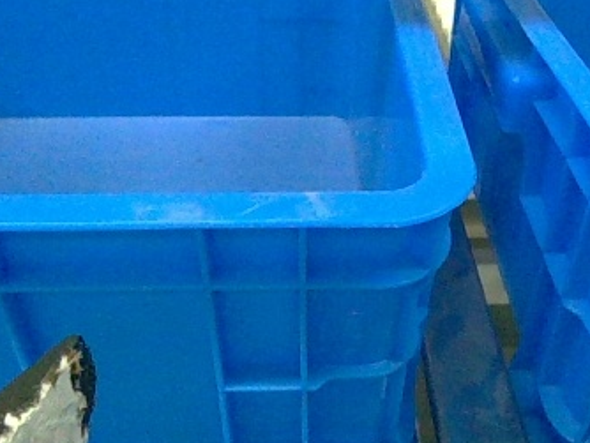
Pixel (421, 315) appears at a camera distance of 0.251 m.
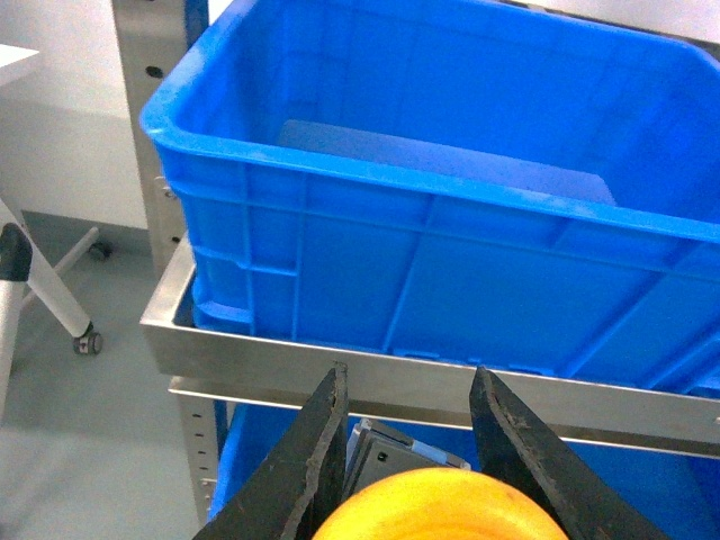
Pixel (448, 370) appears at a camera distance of 0.316 m.
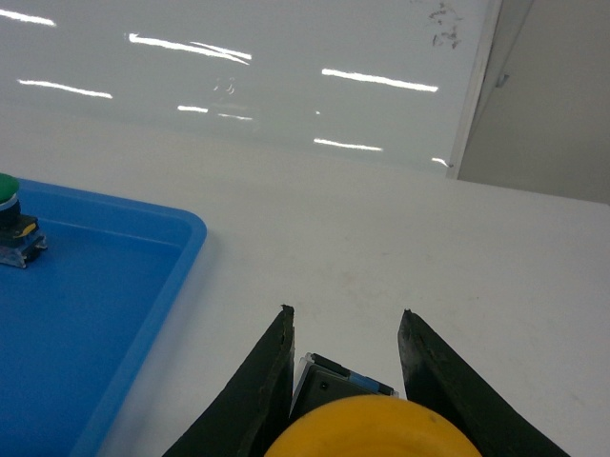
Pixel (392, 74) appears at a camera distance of 0.565 m.
